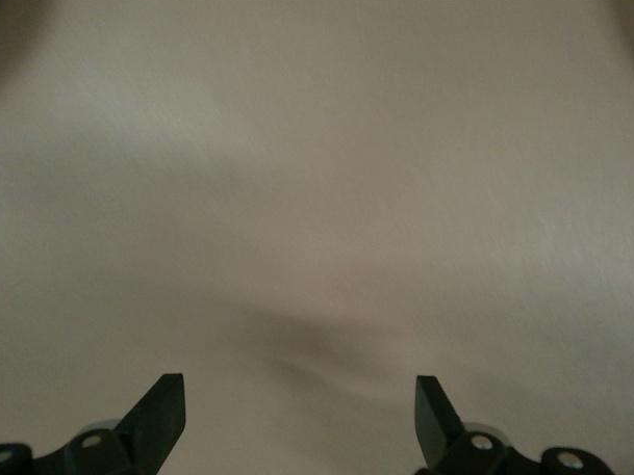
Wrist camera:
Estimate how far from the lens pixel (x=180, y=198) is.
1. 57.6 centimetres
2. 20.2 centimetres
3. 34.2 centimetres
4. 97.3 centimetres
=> 2.
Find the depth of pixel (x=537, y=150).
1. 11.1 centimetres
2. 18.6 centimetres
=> 2.
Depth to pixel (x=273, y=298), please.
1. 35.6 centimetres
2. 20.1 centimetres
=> 2.
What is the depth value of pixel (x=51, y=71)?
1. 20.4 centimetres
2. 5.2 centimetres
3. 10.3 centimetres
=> 1.
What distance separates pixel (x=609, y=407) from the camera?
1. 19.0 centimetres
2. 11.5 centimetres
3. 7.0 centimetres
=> 1.
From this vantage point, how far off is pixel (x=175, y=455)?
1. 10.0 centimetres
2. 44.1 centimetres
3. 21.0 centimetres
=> 3.
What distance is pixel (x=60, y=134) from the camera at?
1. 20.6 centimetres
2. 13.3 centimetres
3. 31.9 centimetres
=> 1.
